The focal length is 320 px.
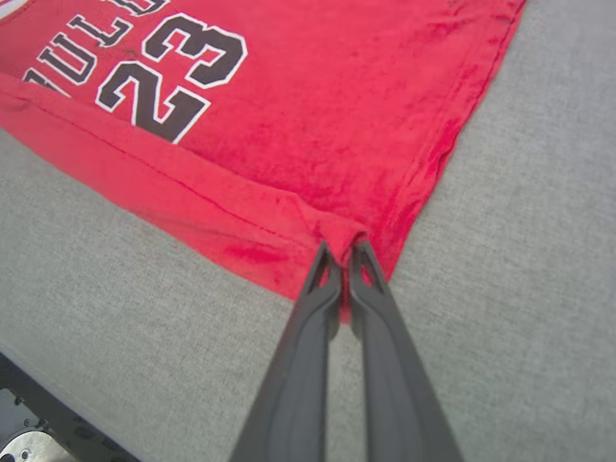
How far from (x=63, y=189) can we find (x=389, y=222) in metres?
0.203

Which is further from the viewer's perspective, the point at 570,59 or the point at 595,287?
the point at 570,59

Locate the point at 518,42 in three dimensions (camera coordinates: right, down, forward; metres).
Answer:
(0.138, -0.125, 0.189)

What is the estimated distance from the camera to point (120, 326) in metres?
0.181

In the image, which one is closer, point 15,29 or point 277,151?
point 277,151

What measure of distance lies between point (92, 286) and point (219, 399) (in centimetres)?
9.9

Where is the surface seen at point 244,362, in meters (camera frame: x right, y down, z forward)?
(-0.032, 0.066, 0.161)

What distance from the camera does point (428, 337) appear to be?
146 millimetres

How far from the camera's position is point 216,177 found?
0.172 meters

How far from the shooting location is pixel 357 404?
0.478 feet

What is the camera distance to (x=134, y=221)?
192mm

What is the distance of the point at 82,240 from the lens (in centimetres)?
19.6

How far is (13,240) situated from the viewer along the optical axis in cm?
20.7

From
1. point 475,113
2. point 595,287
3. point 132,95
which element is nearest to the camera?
point 595,287

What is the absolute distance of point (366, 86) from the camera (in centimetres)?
18.9

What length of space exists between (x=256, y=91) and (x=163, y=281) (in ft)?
0.412

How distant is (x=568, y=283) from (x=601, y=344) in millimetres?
31

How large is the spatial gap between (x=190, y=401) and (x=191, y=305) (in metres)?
0.048

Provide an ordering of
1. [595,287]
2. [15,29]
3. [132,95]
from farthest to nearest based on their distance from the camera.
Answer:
[15,29], [132,95], [595,287]

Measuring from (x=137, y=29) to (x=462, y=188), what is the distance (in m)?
0.256

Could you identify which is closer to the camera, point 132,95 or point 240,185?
point 240,185

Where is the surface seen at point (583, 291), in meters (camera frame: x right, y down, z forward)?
(0.134, 0.030, 0.138)

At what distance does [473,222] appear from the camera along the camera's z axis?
15.5cm
